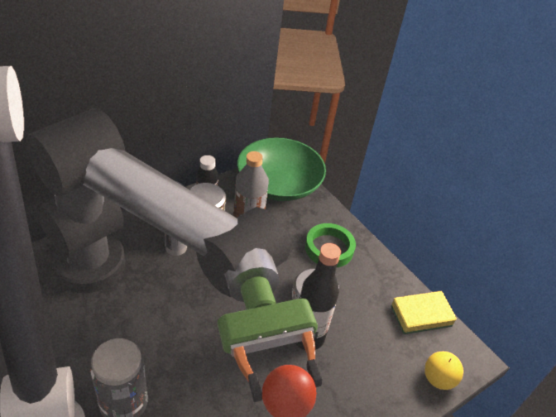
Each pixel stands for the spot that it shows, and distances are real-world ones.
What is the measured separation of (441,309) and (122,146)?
636 millimetres

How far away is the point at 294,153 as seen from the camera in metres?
1.335

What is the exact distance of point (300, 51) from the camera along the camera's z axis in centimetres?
223.5

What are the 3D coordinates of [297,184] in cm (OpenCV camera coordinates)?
(4.4, -5.5, 129.8)

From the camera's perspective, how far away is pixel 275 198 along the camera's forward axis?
120.4 cm

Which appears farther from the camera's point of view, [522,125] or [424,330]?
[522,125]

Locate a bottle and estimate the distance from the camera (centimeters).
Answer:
[322, 291], 89.4 centimeters

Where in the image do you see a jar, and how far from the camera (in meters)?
[119, 379], 0.783 meters

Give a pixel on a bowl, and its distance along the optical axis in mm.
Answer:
[287,167], 1332 mm

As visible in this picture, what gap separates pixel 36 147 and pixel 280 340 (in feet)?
1.429

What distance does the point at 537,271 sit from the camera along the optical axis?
50.51 inches

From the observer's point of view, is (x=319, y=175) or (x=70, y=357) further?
(x=319, y=175)

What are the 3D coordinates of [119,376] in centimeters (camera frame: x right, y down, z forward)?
(-21.8, 23.0, 78.6)

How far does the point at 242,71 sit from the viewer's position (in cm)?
127.0

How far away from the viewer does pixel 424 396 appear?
963mm

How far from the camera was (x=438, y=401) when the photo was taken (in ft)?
3.146

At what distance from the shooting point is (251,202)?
1101mm

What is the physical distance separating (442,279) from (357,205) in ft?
1.132

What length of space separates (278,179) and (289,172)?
39 mm

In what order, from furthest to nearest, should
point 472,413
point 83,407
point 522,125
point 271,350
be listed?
point 472,413 → point 522,125 → point 271,350 → point 83,407
